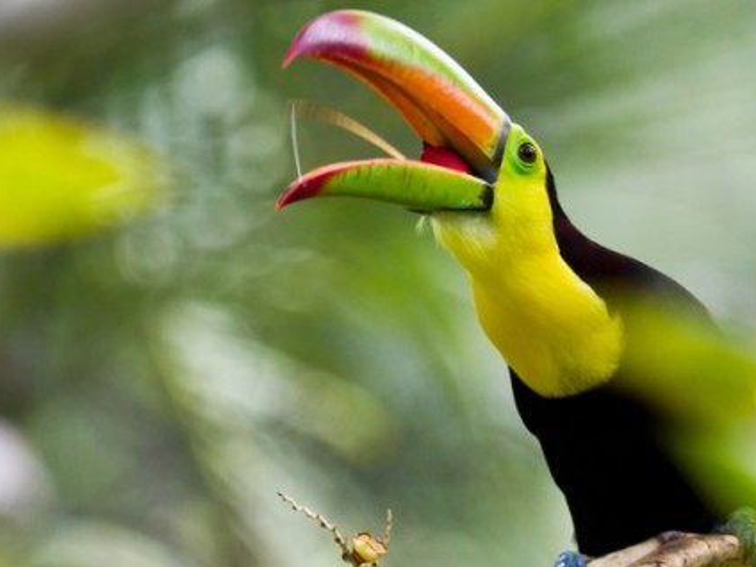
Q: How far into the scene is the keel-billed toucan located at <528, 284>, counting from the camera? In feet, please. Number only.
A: 5.3
